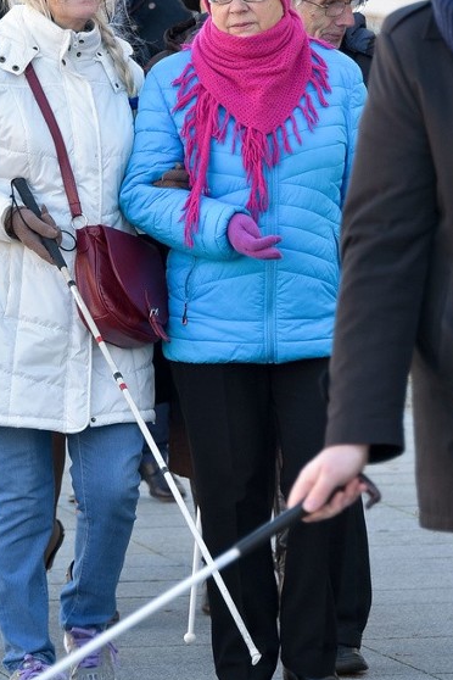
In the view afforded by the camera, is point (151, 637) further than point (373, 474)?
No

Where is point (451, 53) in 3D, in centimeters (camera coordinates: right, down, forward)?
(39, -49, 916)

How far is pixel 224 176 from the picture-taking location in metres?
13.1

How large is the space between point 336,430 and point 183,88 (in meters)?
4.09

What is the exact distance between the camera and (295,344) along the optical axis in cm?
1304

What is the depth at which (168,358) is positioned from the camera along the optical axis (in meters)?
13.3

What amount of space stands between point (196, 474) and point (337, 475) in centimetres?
427

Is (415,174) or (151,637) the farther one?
(151,637)

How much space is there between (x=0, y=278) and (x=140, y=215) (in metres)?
0.43

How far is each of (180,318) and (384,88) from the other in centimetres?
397

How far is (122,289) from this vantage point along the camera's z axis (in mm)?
13021

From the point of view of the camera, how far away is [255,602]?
13.3 meters

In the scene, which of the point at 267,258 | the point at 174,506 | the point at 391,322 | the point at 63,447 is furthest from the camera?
the point at 174,506

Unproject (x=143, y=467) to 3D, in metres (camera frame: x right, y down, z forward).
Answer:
(-0.30, 0.46, 19.47)

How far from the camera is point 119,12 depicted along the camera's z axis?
1486cm

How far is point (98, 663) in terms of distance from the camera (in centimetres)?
1336

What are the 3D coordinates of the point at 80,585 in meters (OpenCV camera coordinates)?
(-0.37, 0.62, 13.58)

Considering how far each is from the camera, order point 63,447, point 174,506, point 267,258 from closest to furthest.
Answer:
1. point 267,258
2. point 63,447
3. point 174,506

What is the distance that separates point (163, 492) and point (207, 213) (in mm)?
6536

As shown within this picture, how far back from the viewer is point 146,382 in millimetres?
13454

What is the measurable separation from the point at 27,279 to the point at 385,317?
4.17 meters

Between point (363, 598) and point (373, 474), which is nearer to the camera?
point (363, 598)

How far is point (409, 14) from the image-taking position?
9.32 metres
